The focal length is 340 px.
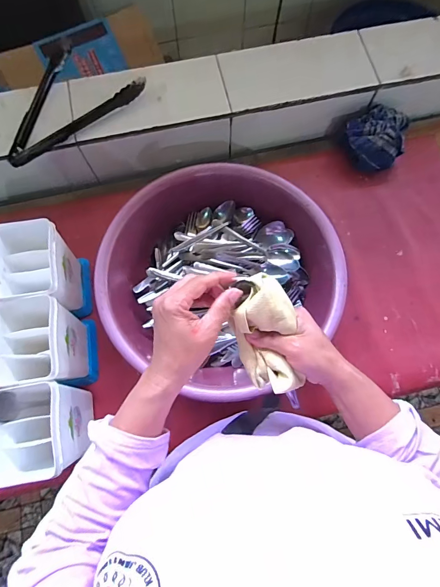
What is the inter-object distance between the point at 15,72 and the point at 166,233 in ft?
3.03

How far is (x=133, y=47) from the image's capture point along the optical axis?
1.19m

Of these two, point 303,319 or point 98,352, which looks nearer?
point 303,319

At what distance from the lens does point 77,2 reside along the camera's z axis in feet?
4.17

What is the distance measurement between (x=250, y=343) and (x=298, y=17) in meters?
1.74

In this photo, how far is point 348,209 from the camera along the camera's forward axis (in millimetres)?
712

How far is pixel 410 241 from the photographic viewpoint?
2.270ft

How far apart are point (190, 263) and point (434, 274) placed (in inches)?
18.93

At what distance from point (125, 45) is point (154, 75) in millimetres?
693

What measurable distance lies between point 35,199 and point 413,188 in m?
0.83

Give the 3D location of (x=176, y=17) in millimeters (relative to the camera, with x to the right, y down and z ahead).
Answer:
(-180, -1140, 1408)

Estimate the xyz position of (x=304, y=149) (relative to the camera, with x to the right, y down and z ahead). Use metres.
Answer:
(0.192, -0.328, 0.777)

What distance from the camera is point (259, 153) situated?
0.79 meters

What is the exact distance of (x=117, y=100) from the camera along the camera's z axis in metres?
0.64

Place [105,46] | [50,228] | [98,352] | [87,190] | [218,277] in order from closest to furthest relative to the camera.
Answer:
[218,277]
[50,228]
[98,352]
[87,190]
[105,46]

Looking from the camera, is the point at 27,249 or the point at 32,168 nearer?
the point at 27,249

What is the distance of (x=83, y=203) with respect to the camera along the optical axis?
2.595 ft

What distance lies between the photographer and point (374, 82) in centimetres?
67.5

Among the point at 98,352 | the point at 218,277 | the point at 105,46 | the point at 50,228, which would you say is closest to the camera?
the point at 218,277

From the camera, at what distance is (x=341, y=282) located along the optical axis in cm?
55.3

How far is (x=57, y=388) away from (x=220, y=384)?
26.8 centimetres

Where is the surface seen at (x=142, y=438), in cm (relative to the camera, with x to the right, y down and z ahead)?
(-7.2, 13.4, 31.6)

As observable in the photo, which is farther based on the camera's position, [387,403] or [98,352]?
[98,352]
